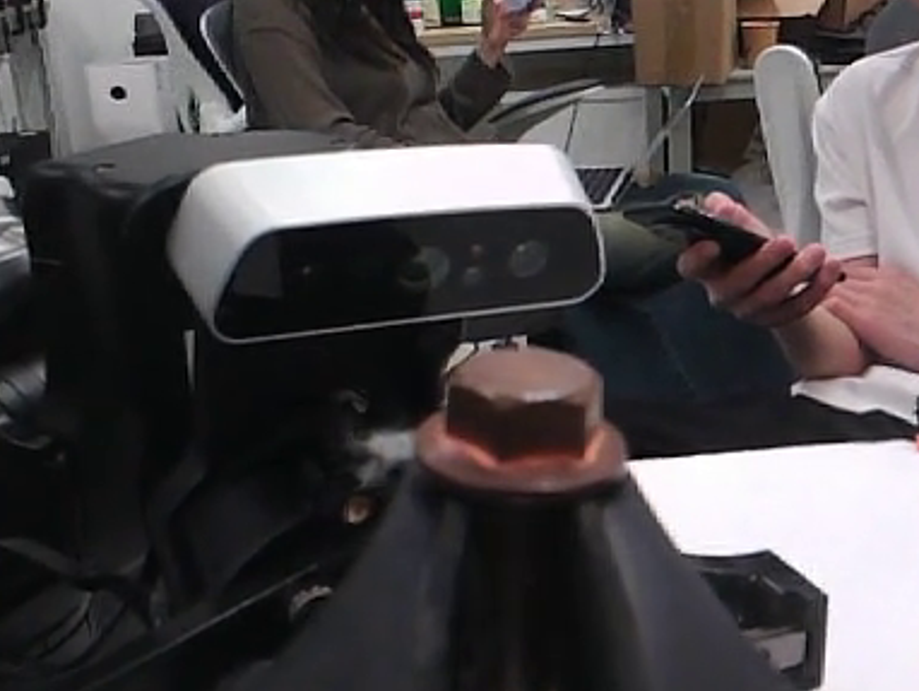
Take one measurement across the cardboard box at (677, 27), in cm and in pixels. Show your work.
Real span ≈ 17.2 cm
Edge pixels: (633, 30), (734, 24)
Span in the image = sqrt((734 - 633)^2 + (30 - 24)^2) = 101 px
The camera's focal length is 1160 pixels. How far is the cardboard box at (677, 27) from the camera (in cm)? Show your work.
Distance from the camera = focal length * real span / span in the image = 1160 * 17.2 / 101 = 197.5 cm
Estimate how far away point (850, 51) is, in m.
2.044
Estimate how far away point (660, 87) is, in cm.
204.9
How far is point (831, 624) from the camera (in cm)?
48.9
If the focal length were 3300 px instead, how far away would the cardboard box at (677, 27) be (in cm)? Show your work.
Distance from the camera = focal length * real span / span in the image = 3300 * 17.2 / 101 = 562.0 cm
